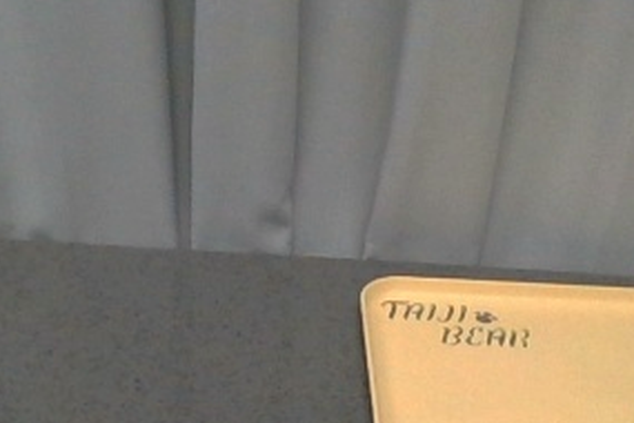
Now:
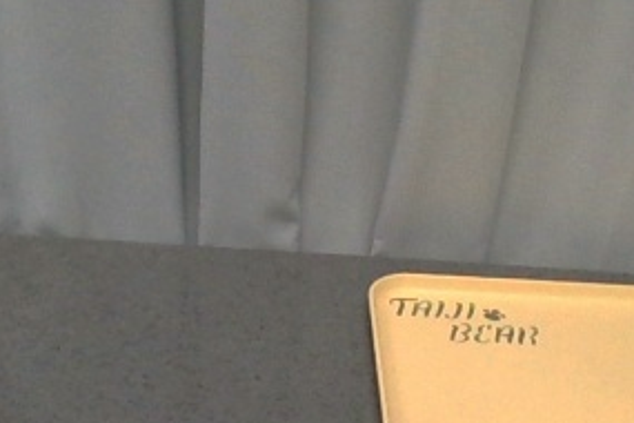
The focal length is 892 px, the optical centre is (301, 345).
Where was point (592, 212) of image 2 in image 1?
[584, 214]
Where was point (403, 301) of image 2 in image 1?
[395, 304]
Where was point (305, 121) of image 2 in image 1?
[297, 125]
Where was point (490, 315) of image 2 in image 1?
[482, 317]
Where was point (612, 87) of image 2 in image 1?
[602, 90]
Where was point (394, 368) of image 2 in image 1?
[386, 371]
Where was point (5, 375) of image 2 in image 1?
out of view
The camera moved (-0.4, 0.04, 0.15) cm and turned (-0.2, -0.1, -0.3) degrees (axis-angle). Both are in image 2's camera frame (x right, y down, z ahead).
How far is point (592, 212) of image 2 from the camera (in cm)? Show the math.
In image 1: (584, 214)
Lens distortion: small
Corrected for the turn = (584, 214) rotated by (0.2, 0.1, 0.3) degrees = (587, 212)
Shift in x = 587 − 592 = -5 px, too small to triangulate
Depth ≈ 72.3 cm
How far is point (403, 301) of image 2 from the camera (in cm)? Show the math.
In image 1: (395, 304)
Lens distortion: small
Corrected for the turn = (395, 304) rotated by (0.2, 0.1, 0.3) degrees = (397, 301)
Shift in x = 397 − 403 = -6 px, too small to triangulate
Depth ≈ 68.6 cm
